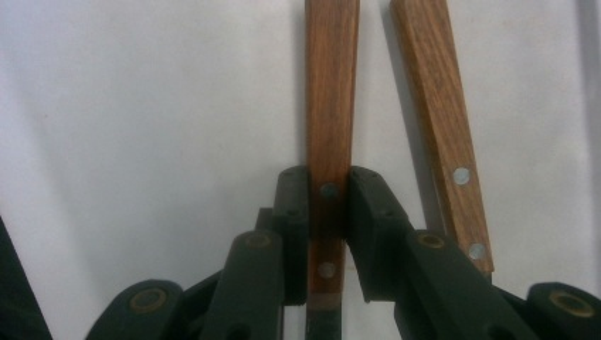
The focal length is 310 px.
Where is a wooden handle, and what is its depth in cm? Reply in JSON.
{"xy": [420, 17], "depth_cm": 9.5}
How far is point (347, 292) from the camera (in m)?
0.116
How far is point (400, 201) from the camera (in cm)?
11.4
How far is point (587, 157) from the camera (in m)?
0.116
